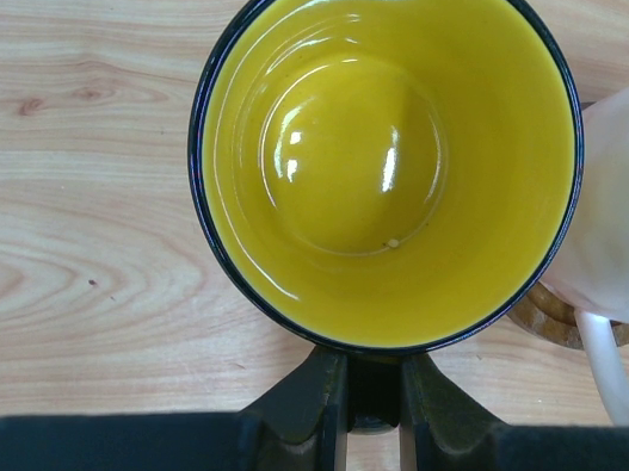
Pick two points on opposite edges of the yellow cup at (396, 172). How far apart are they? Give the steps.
Real size: about 8.5 cm
Endpoints: (190, 172), (580, 172)
Apparent size = 580 - 190 = 390 px
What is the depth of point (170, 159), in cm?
18.3
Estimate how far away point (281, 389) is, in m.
0.09
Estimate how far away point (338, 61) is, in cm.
12.4
